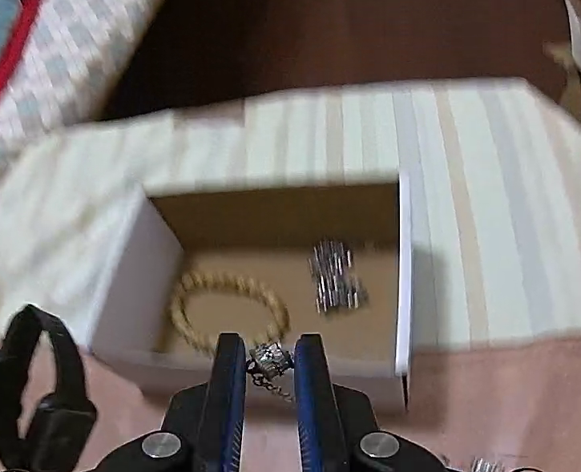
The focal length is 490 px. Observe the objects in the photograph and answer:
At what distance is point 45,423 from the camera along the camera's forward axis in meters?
0.16

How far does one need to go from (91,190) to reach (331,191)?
10.30 inches

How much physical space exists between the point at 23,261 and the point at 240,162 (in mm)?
222

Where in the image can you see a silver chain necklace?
[269, 360]

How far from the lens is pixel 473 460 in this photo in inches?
9.52

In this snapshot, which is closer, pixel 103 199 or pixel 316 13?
pixel 103 199

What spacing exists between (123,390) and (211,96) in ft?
3.54

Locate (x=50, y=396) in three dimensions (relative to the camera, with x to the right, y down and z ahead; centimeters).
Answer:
(-9.3, 6.3, 16.9)

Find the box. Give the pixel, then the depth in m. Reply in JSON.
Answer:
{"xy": [402, 287], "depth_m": 0.240}

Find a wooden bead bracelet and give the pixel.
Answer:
[227, 308]

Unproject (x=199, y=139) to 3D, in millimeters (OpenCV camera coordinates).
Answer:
(-85, -90, 451)

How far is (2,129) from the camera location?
1.789 ft

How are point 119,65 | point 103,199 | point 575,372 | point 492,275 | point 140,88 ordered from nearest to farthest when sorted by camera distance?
point 575,372 → point 492,275 → point 103,199 → point 119,65 → point 140,88

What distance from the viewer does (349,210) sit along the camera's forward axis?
12.40 inches

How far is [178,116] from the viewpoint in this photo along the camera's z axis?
0.48 meters

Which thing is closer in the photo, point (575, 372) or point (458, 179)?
point (575, 372)

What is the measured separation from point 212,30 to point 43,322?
4.913 feet

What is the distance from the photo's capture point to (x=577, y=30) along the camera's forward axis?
0.73m

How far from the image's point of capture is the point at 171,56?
146.1 centimetres

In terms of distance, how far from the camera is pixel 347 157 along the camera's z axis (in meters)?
0.40
